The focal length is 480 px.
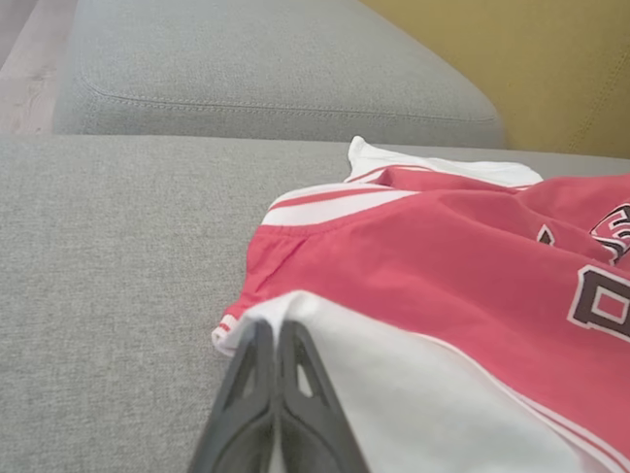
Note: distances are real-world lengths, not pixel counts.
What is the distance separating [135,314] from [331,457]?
0.140m

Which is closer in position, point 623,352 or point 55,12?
point 623,352

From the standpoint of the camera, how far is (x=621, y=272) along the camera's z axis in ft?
0.647

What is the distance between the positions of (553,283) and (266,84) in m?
0.422

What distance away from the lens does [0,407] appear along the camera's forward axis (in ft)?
0.470

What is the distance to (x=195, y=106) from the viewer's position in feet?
1.647

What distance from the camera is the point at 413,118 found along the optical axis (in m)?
0.595

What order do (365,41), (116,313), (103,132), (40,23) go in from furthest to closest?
1. (40,23)
2. (365,41)
3. (103,132)
4. (116,313)

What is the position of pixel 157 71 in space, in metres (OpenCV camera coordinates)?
(-0.166, -0.173, 0.509)

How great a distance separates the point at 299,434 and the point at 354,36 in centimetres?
69.2

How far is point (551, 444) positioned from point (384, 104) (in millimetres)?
502

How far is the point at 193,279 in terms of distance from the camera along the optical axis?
0.689 feet

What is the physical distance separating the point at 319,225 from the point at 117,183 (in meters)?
0.139

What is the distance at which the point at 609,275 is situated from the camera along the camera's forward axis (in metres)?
0.195

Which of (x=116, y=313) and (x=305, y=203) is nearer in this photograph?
(x=116, y=313)

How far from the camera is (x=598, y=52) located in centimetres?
60.3

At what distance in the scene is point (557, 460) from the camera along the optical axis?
0.420 ft

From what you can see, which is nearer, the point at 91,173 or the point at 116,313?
the point at 116,313

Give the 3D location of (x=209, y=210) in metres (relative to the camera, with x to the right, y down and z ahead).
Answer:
(-0.058, -0.014, 0.261)

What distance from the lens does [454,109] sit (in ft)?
2.056

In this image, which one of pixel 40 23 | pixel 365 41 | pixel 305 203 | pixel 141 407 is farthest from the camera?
pixel 40 23

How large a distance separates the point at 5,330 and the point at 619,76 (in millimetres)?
675

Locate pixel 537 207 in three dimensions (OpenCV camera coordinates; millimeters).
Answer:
(126, -16, 283)
